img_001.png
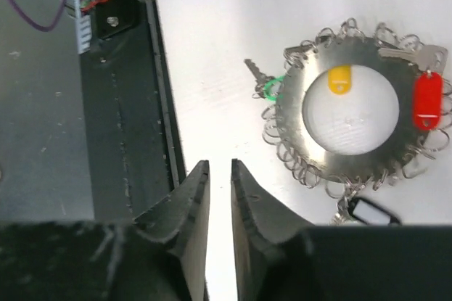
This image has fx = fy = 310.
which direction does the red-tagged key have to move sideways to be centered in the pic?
left

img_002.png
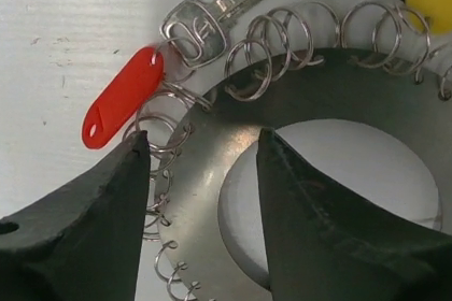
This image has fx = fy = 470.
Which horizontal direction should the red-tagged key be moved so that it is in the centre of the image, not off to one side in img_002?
right

